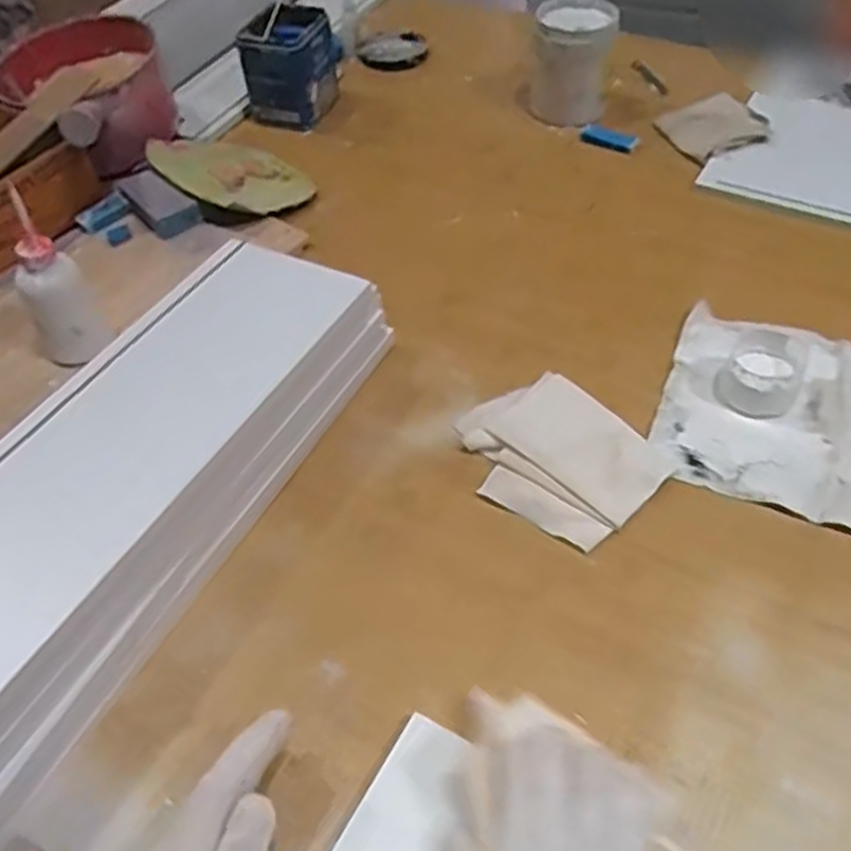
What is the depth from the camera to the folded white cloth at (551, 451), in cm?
63.4
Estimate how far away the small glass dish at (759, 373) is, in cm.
66.9
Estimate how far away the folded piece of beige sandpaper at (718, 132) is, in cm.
94.9
